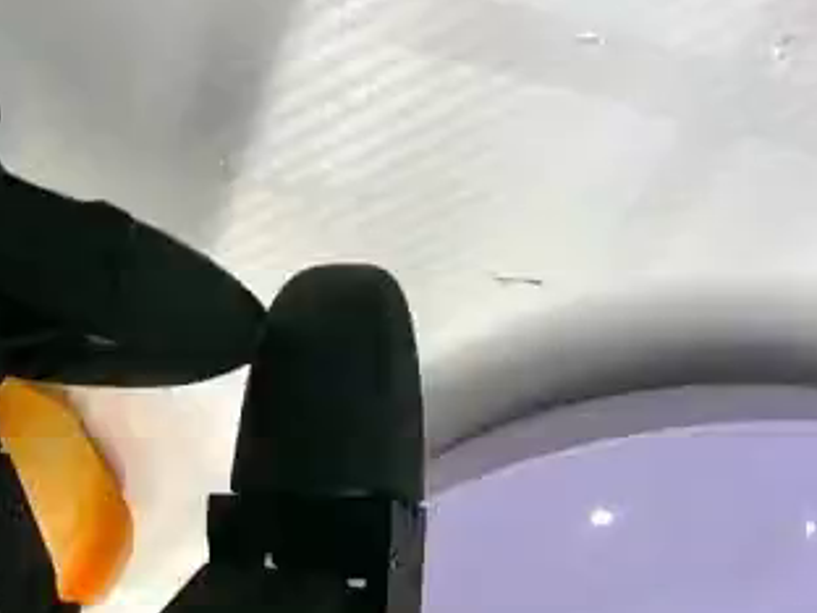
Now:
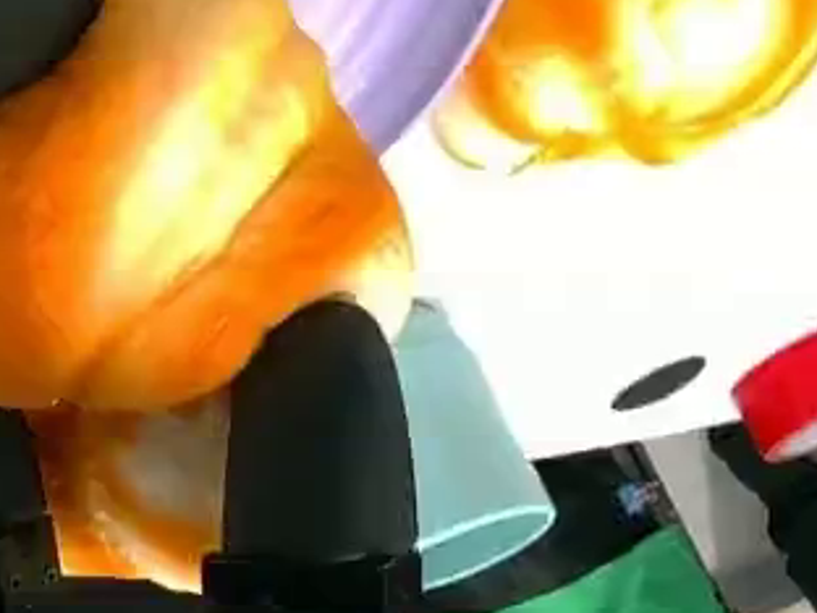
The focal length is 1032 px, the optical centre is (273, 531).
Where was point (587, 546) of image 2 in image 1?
out of view
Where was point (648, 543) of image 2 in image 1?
out of view
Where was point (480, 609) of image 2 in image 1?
out of view
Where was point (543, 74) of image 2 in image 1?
out of view
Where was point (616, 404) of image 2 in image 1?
out of view
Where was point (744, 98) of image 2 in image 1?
out of view
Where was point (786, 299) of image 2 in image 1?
out of view
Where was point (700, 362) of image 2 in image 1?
out of view
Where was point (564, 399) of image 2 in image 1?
out of view
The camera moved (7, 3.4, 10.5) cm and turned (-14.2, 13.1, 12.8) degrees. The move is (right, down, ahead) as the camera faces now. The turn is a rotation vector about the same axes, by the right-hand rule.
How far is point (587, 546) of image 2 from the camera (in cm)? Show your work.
Same point in image 1: out of view, so can't triangulate
Depth ≈ 105.0 cm
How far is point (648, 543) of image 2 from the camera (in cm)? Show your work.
Same point in image 1: out of view, so can't triangulate
Depth ≈ 107.5 cm
